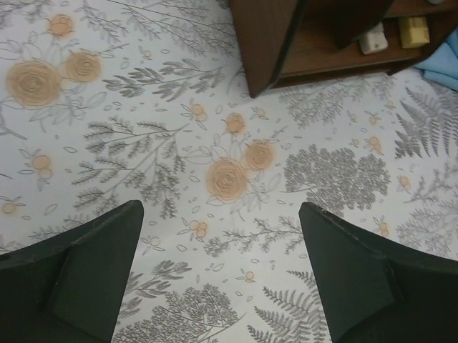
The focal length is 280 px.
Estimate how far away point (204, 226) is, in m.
0.257
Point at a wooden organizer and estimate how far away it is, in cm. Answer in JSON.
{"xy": [326, 51], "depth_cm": 25.2}
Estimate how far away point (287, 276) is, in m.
0.274
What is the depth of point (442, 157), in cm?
33.9
